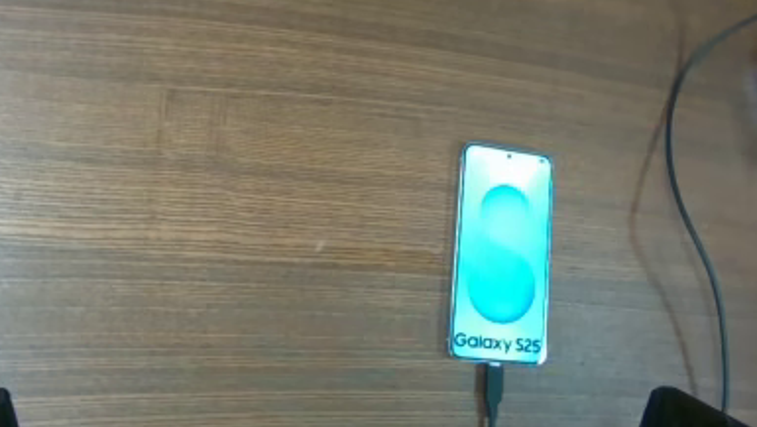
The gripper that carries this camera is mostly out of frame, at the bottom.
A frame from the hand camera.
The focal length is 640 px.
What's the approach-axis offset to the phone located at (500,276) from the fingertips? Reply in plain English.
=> The fingertips would draw level with the phone located at (500,276) after a forward move of 29.4 centimetres.
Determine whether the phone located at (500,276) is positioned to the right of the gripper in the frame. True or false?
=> true
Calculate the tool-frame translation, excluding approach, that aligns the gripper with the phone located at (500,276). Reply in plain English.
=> Aligning the claw with the phone located at (500,276) in the end effector's frame takes 11.3 centimetres right and 16.7 centimetres down.
